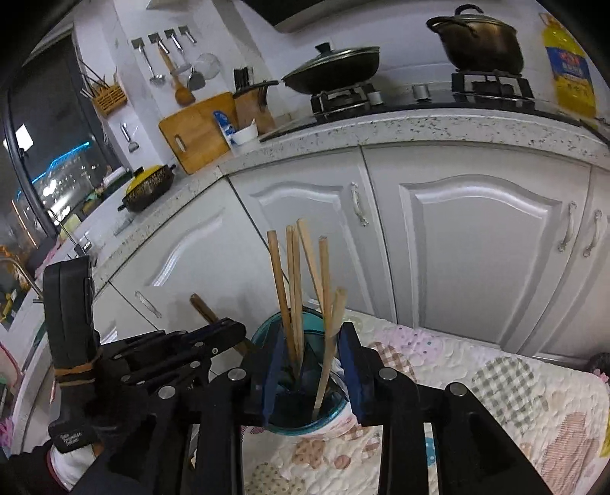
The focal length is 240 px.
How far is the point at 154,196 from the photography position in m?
0.745

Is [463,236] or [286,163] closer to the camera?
[463,236]

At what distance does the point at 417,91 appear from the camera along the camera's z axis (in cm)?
31.3

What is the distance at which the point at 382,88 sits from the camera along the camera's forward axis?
0.667 meters

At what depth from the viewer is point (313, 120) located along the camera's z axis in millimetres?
518

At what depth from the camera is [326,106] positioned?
53.9 cm

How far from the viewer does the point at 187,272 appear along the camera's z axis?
62.0 centimetres

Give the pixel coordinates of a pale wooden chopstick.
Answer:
(331, 335)

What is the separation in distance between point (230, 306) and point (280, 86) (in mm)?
1008

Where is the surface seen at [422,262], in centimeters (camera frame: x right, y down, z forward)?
(26.6, -1.9, 49.8)

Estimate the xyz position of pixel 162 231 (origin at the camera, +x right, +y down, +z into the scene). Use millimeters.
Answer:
(-386, -104, 535)

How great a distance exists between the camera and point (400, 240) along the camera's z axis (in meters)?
0.493

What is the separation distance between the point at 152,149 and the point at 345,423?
126.5 cm

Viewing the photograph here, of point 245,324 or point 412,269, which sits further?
point 245,324

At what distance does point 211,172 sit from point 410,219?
0.538 m

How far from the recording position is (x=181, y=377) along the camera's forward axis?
0.111m

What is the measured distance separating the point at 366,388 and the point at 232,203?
72.1 centimetres

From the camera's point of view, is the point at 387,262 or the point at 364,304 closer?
the point at 387,262
